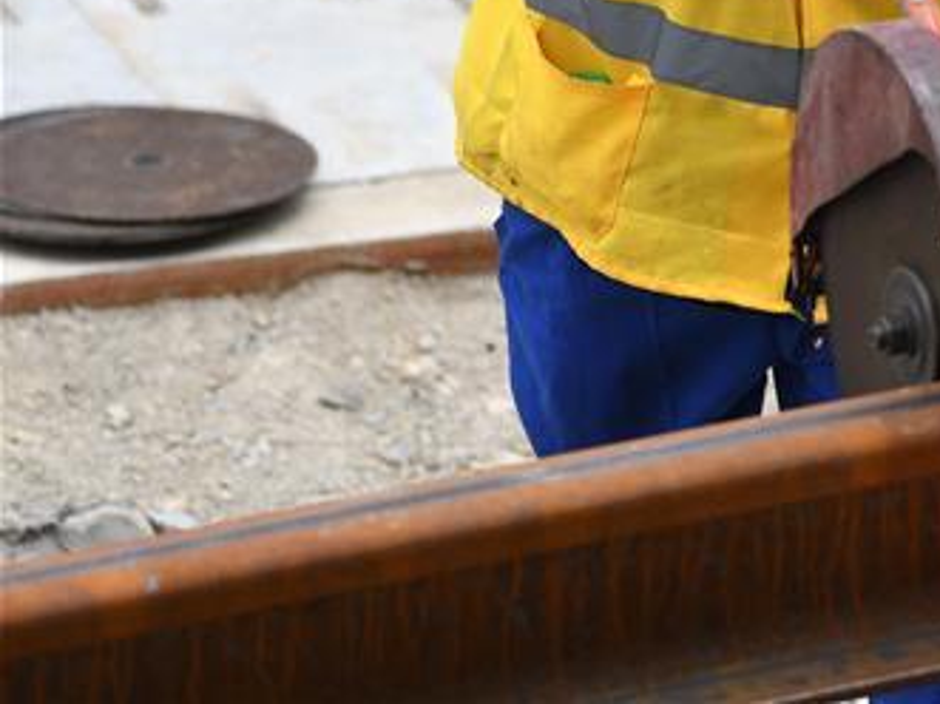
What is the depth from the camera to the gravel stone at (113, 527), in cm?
978.9
